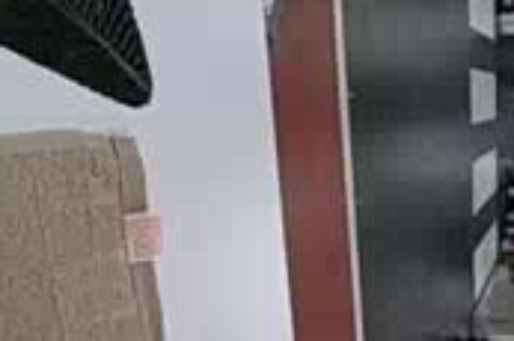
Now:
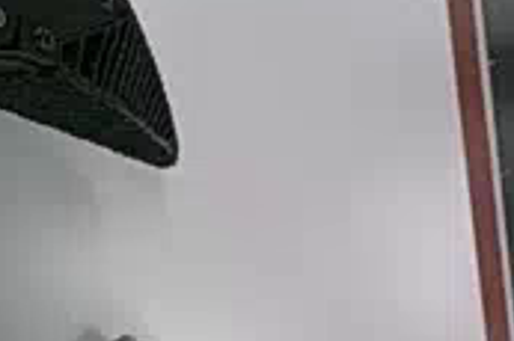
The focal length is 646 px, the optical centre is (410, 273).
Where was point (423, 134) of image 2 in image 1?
[238, 164]
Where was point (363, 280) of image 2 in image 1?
[176, 279]
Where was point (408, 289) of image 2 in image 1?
[218, 290]
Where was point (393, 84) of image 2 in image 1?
[212, 122]
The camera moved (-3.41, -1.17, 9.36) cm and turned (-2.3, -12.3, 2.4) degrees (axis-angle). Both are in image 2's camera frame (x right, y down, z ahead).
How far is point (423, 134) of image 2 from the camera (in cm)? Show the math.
Same point in image 1: (238, 164)
Lens distortion: small
Corrected for the turn = (238, 164) rotated by (2.3, 12.3, -2.4) degrees = (375, 145)
Disparity in x = 375 - 423 = -48 px
Pixels from centre = 375 - 410 = -35 px
Depth = (focal length * move right - pixels from centre * move ahead) / disparity = (646 * (-3.41) - (-35) * 9.36) / (-48) = (-2202.86 - (-327.6)) / (-48) = -1875.26 / (-48) = 39.1 cm
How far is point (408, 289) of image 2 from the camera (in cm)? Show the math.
Same point in image 1: (218, 290)
Lens distortion: small
Corrected for the turn = (218, 290) rotated by (2.3, 12.3, -2.4) degrees = (362, 269)
Disparity in x = 362 - 408 = -46 px
Pixels from centre = 362 - 410 = -48 px
Depth = (focal length * move right - pixels from centre * move ahead) / disparity = (646 * (-3.41) - (-48) * 9.36) / (-46) = (-2202.86 - (-449.28)) / (-46) = -1753.58 / (-46) = 38.1 cm
